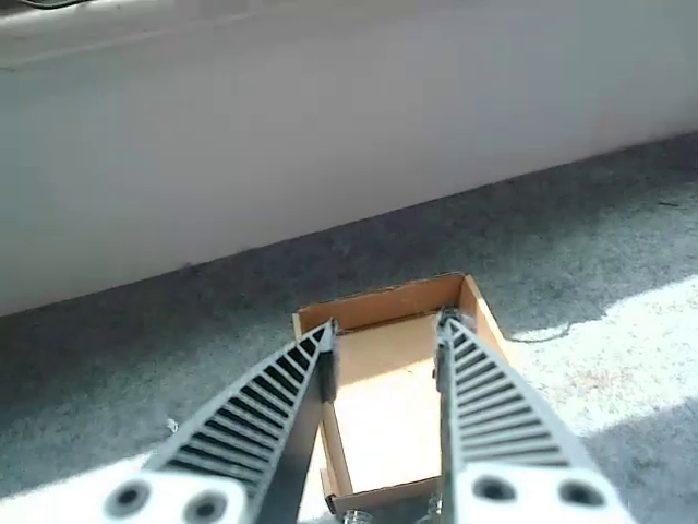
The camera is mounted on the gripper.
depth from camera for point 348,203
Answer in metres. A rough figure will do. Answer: approx. 0.52 metres
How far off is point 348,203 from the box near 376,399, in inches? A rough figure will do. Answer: approx. 8 inches
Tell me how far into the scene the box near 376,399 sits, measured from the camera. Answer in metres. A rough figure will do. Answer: approx. 0.40 metres
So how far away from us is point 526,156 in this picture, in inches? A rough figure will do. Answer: approx. 22 inches
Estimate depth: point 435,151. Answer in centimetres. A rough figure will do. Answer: approx. 50 centimetres
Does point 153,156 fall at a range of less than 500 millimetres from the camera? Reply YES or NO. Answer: YES
